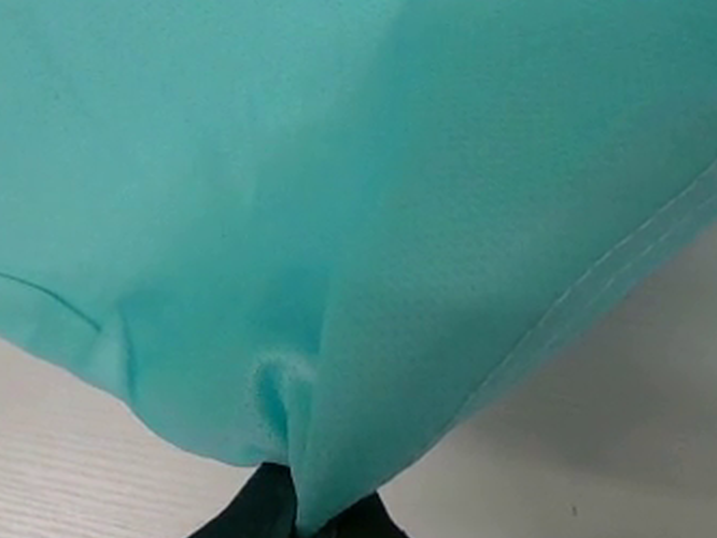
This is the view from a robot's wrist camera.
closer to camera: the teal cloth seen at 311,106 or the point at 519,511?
teal cloth seen at 311,106
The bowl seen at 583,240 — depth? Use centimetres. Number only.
Bowl not visible.
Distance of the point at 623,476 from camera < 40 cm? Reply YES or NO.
YES.
